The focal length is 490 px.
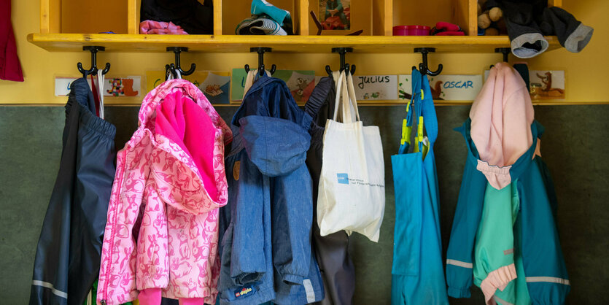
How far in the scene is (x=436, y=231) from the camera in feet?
5.58

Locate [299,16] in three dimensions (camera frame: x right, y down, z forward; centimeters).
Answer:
(-2, -47, 171)

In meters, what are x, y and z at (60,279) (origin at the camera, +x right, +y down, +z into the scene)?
(-0.72, 0.38, 1.46)

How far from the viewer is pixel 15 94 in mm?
1858

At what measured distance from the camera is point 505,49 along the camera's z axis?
5.98ft

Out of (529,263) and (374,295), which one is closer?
(529,263)

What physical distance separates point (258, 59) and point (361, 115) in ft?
1.47

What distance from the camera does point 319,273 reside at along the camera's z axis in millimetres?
1648

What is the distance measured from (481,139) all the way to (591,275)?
780 millimetres

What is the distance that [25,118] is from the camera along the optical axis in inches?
73.3

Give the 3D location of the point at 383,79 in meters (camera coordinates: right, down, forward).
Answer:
(0.30, -0.28, 1.91)

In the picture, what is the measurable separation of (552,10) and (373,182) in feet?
2.80

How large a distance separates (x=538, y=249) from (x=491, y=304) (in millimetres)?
260

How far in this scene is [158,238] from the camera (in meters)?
1.53

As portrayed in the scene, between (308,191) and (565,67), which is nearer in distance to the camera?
(308,191)

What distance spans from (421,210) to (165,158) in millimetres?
871

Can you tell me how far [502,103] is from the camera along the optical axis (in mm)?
1709

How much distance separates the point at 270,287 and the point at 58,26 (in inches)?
44.9

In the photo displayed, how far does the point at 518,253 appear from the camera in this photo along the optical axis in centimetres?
170

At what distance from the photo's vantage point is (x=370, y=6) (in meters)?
1.96
